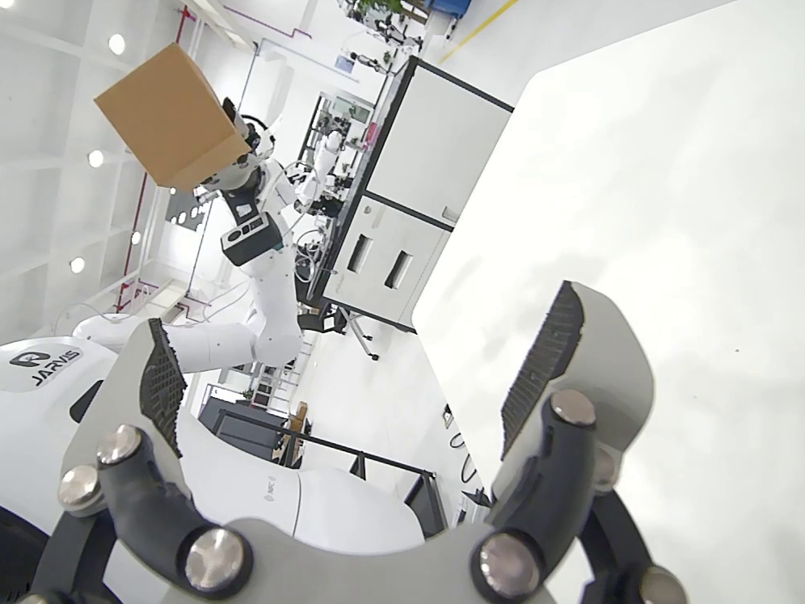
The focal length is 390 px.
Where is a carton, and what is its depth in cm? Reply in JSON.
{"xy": [171, 116], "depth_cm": 30.2}
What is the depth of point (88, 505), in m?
0.072
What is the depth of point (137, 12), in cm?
448.9
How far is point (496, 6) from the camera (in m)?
3.491
